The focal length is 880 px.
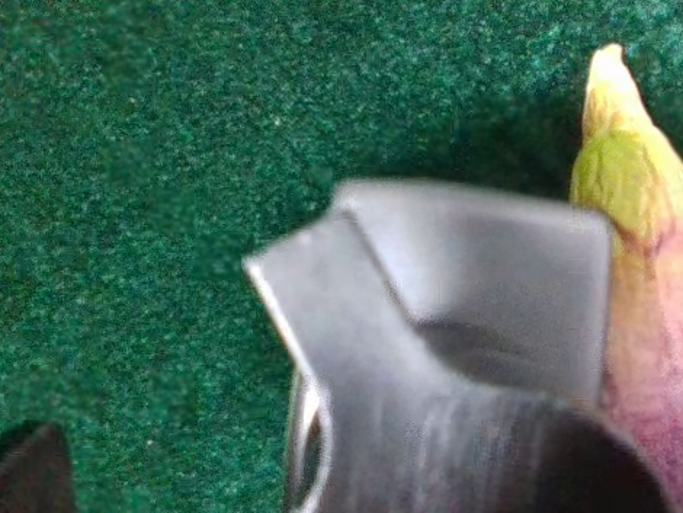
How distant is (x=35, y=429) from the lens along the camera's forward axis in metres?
0.117

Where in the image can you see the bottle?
(481, 287)

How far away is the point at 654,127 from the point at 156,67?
0.310ft

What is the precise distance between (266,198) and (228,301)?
0.022 m

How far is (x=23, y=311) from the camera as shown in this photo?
0.179 m

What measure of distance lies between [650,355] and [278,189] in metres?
0.076

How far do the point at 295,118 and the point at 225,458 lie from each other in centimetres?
7.0

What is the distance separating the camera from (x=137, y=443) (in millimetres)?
181

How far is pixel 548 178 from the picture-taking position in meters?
0.171

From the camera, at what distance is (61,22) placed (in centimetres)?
17.3

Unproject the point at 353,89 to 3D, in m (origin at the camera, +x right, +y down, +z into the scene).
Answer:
(0.002, -0.032, 0.172)

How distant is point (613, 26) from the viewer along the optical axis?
6.68 inches

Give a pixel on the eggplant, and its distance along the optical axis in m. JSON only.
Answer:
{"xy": [672, 332], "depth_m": 0.148}

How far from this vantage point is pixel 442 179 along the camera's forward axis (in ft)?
0.565

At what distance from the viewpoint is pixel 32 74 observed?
17.4 centimetres

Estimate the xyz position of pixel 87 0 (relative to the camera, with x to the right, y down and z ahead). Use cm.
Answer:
(-4.8, -4.9, 17.2)
